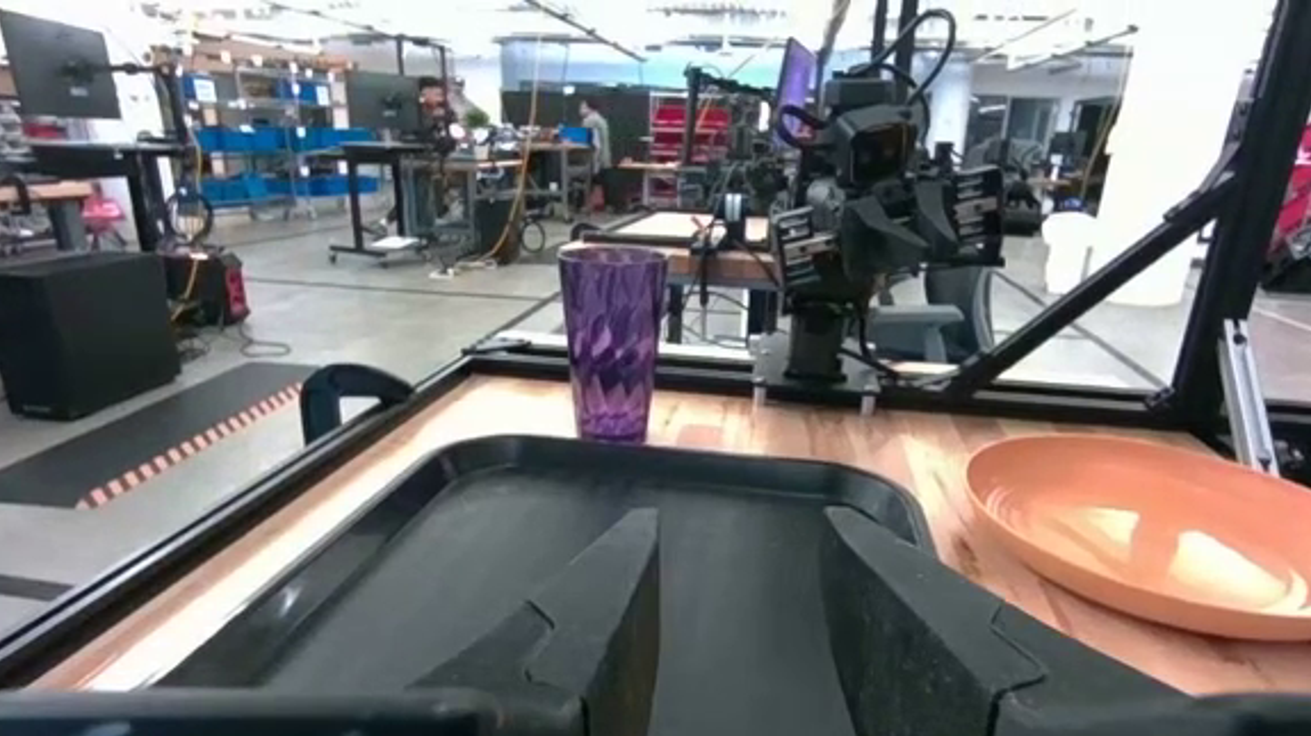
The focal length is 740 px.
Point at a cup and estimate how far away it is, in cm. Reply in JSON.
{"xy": [614, 276], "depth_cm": 55.6}
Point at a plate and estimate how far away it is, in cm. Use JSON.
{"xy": [1195, 543], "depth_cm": 50.4}
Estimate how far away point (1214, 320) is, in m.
0.67
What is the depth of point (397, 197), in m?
5.46
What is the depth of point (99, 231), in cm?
390.4
